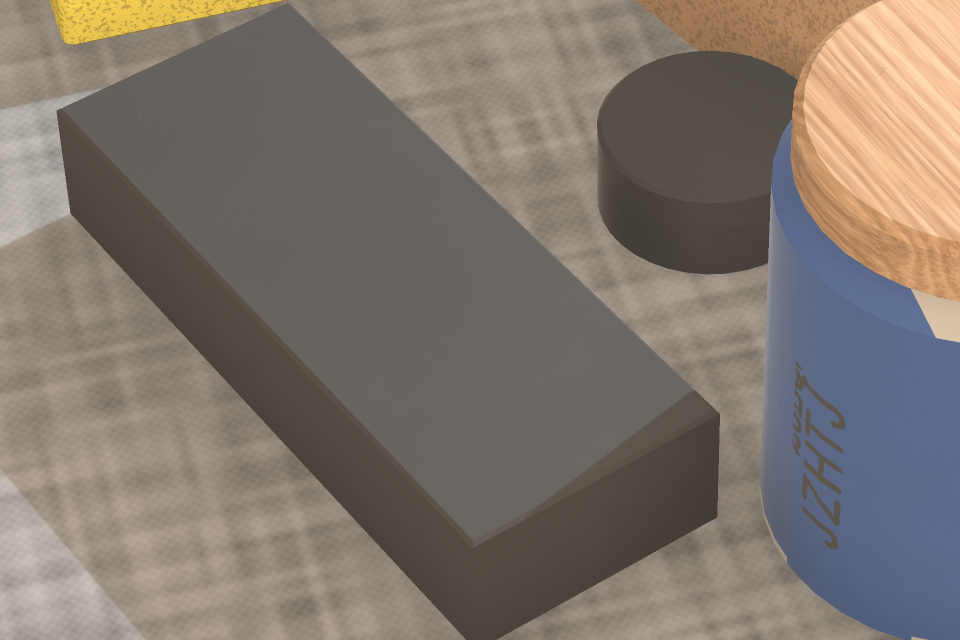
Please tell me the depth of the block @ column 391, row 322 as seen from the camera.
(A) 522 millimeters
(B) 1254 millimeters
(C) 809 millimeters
(C)

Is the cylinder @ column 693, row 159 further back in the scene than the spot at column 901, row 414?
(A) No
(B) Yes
(B)

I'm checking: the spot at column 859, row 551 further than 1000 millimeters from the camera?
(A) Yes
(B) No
(B)

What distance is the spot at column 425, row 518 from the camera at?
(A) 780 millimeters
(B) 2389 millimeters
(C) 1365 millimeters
(A)

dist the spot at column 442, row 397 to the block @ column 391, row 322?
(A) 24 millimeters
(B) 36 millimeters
(A)

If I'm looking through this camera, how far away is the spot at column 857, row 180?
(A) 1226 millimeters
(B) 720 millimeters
(B)

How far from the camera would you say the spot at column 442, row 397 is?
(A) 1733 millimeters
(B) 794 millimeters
(B)

